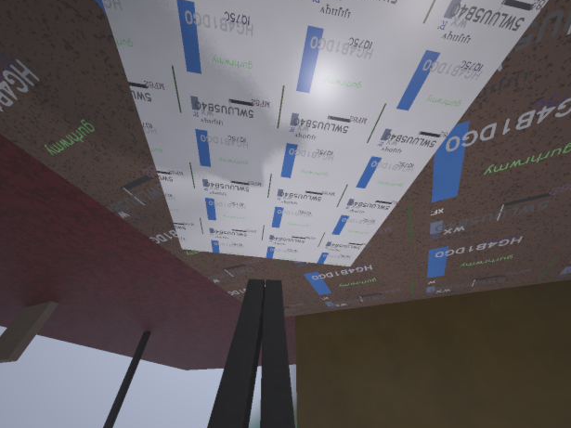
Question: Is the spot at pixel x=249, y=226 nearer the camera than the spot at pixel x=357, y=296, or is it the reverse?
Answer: the spot at pixel x=249, y=226

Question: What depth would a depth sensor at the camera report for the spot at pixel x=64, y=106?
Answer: roughly 14.0 cm

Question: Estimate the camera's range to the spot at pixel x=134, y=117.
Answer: roughly 14.5 cm

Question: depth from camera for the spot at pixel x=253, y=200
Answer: roughly 19.8 cm

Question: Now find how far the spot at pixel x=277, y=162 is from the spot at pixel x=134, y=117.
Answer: roughly 10.2 cm

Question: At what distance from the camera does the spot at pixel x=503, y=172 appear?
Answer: roughly 17.4 cm

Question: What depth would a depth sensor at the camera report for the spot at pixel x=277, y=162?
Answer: roughly 16.9 cm

